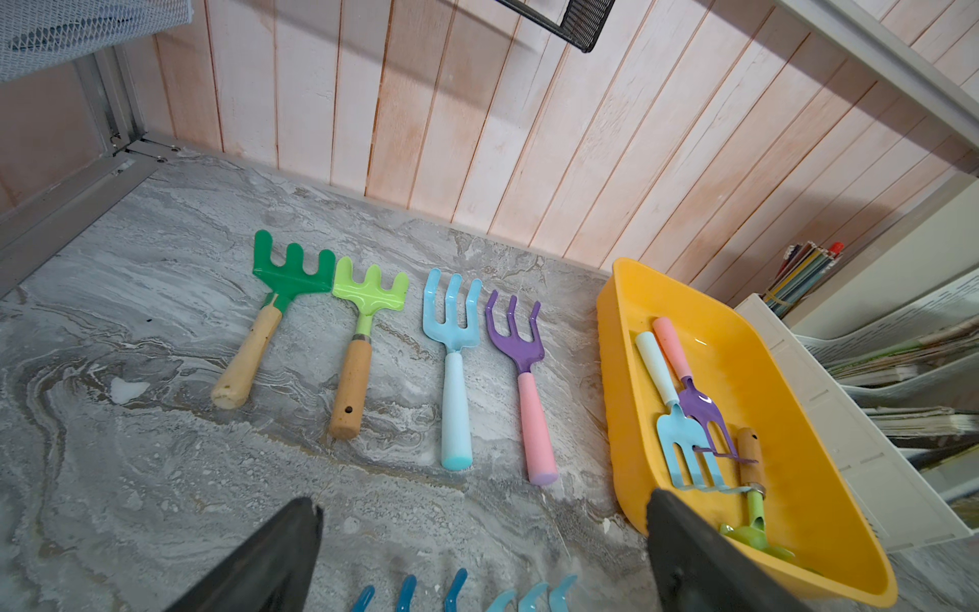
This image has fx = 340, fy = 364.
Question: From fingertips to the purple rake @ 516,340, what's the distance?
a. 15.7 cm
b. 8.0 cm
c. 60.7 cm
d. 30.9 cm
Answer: d.

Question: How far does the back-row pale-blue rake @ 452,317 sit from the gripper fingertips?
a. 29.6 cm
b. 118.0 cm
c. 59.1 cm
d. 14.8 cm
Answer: a.

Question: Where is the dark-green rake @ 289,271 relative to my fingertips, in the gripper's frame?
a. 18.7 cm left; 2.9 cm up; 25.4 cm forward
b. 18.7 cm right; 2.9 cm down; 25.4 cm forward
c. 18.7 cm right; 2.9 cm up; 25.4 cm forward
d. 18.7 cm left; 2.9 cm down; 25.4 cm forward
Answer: d.

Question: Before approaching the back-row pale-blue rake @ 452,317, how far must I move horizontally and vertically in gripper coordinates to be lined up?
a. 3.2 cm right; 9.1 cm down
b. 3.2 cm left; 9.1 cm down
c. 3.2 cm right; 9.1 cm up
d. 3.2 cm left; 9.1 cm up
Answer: b.

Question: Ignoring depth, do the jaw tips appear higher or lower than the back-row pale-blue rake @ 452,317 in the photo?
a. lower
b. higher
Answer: a.

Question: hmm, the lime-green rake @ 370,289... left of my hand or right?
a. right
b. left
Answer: b.

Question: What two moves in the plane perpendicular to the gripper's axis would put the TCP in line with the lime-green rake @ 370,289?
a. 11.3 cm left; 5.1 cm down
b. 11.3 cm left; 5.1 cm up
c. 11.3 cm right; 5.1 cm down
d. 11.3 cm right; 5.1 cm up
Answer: a.

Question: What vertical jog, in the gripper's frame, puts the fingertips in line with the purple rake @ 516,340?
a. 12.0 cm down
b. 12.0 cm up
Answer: a.

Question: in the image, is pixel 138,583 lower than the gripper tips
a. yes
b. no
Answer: a.

